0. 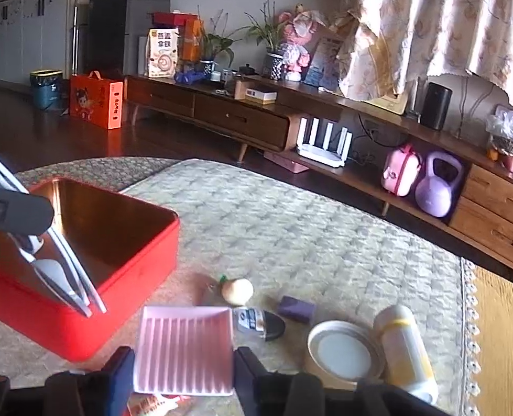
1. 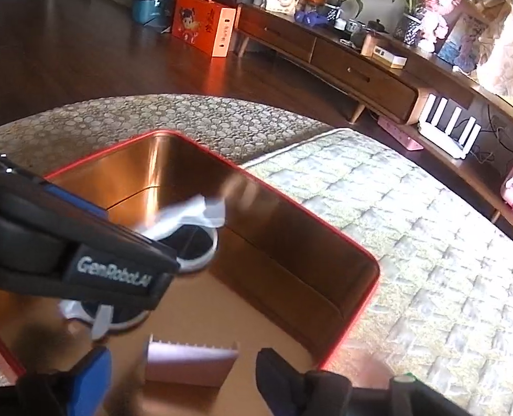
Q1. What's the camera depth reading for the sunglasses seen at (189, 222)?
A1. About 0.258 m.

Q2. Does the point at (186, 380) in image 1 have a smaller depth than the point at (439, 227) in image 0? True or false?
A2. True.

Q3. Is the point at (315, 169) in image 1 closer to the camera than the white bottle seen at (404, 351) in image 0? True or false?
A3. False.

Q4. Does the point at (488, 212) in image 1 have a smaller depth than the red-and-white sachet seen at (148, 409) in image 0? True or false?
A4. False.

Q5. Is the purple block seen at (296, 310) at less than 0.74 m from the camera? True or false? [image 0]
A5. True.

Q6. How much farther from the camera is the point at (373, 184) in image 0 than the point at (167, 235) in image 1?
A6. 1.508 m.

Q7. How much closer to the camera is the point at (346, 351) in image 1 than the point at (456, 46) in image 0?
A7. 1.241 m.

